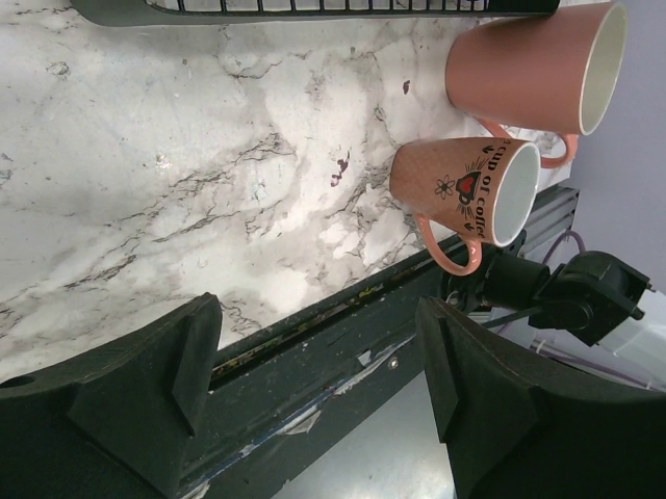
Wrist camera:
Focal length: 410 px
remaining gripper advance to the mug at (x=539, y=73):
17.9 cm
left/right shift for the mug at (x=539, y=73):
14.0 cm to the right
